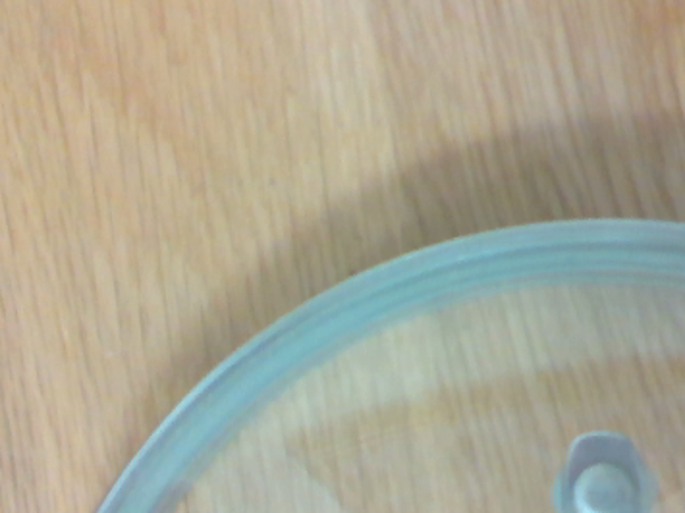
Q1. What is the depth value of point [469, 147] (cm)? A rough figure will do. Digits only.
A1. 21

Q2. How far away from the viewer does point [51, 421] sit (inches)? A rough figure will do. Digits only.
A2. 8

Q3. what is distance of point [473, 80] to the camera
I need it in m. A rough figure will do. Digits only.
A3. 0.21

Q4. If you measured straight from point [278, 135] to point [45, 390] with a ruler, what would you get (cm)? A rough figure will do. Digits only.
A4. 6

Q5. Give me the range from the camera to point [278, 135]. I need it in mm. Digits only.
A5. 213

